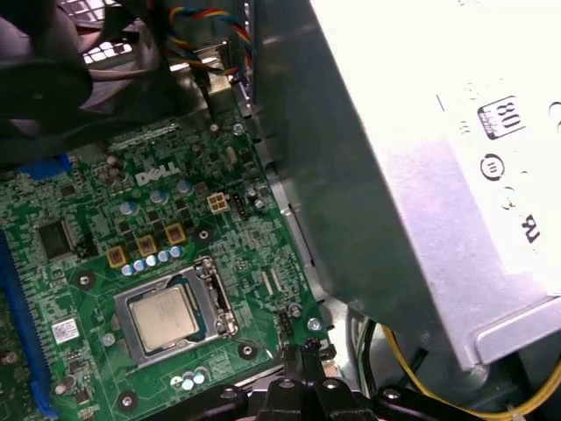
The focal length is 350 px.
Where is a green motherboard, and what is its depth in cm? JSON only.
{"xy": [156, 262], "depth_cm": 20.6}
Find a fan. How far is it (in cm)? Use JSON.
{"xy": [59, 103], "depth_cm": 12.8}
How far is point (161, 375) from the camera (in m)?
0.20
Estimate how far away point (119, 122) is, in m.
0.17
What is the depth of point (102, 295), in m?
0.21
